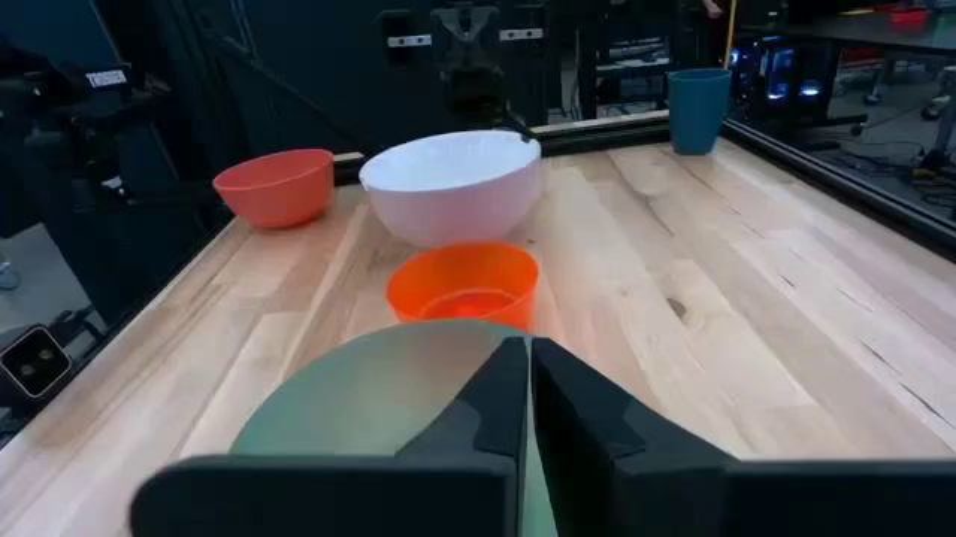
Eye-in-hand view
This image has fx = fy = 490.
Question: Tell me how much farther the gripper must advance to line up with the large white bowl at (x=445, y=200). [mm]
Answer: Approximately 319 mm.

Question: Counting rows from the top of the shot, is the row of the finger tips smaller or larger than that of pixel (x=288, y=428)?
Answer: The row number is smaller for the finger tips.

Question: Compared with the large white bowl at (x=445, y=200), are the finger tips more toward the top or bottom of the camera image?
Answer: The finger tips are nearer the bottom of the camera image than the large white bowl at (x=445, y=200).

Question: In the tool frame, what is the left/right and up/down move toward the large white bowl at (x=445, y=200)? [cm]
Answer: The gripper should go 4.1 cm to the left and 3.4 cm down.

